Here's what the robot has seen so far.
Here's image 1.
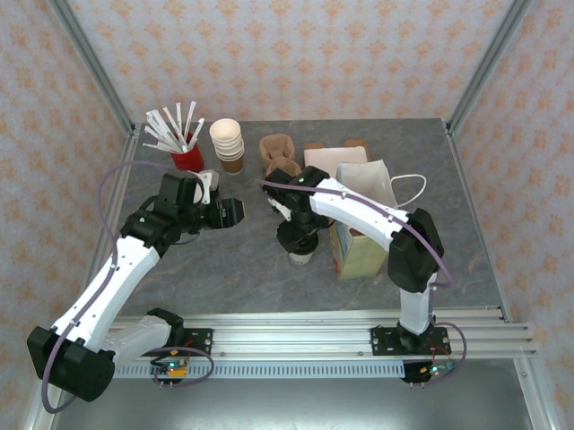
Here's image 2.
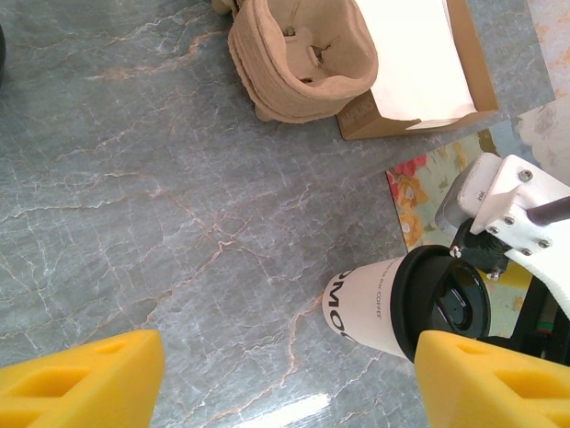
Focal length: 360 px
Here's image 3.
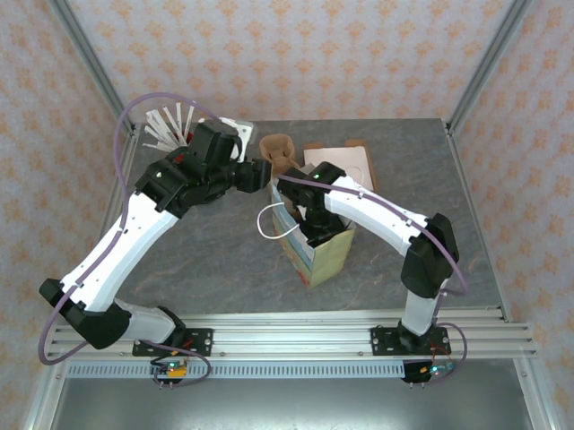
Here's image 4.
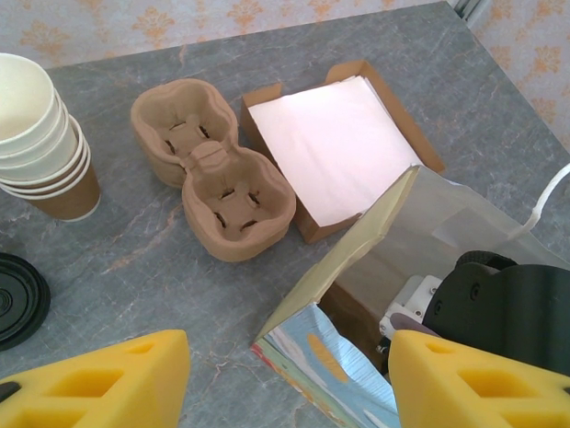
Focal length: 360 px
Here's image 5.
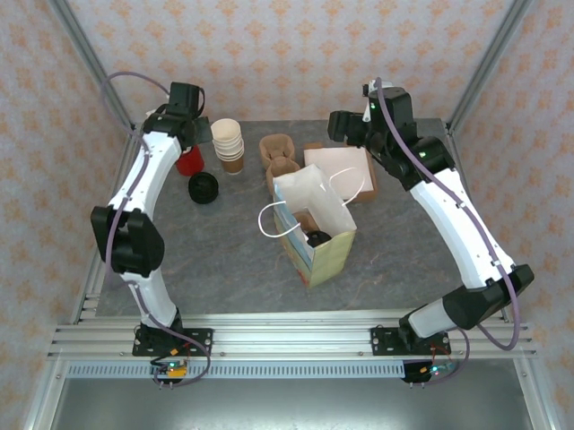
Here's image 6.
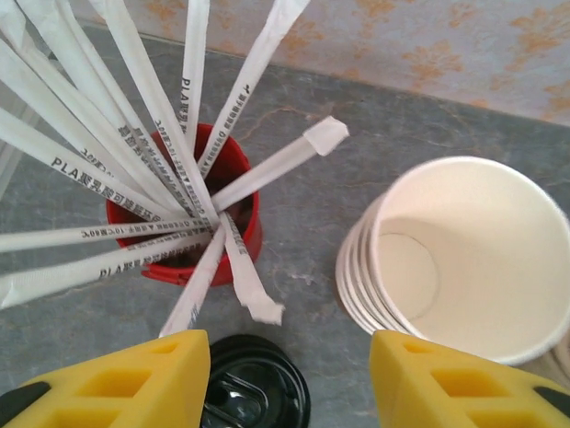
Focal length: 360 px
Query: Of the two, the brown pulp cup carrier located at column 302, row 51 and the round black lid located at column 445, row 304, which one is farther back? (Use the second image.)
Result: the brown pulp cup carrier
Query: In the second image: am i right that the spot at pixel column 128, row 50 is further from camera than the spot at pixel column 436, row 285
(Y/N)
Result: Y
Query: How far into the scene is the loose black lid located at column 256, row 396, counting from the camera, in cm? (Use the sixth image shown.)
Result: 25.7 centimeters
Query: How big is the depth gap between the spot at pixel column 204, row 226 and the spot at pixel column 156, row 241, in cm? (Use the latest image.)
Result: 4.2 centimeters
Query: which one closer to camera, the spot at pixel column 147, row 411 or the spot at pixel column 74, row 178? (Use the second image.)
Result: the spot at pixel column 147, row 411
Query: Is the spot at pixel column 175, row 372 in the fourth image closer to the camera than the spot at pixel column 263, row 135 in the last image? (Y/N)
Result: Y
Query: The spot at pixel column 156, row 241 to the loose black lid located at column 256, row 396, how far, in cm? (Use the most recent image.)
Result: 13.3 centimeters
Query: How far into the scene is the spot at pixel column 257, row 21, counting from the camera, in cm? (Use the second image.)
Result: 25.7 centimeters
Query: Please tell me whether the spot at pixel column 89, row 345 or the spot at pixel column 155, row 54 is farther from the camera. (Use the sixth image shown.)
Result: the spot at pixel column 155, row 54
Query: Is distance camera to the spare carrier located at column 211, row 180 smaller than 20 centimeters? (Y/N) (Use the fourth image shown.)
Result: N
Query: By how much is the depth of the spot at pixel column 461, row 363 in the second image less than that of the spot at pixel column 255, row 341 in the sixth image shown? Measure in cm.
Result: 18.5 centimeters
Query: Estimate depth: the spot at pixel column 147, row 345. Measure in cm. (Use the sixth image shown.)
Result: 8.0 centimeters
